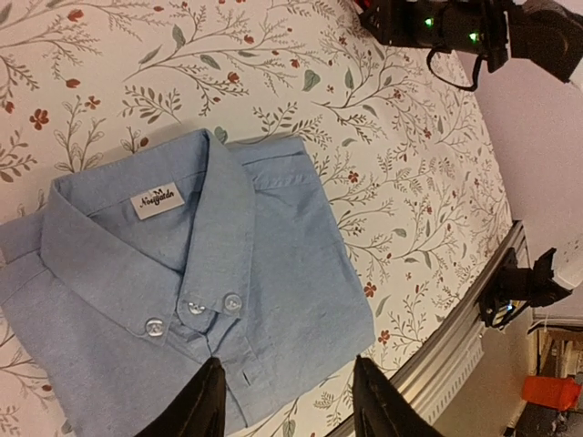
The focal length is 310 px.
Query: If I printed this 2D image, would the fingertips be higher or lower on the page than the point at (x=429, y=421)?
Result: higher
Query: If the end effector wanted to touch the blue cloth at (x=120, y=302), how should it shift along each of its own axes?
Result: 105 mm to the left, 35 mm down, 66 mm forward
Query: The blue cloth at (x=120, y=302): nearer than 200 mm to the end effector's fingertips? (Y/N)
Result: Y
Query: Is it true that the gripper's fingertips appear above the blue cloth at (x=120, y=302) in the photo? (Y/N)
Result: N
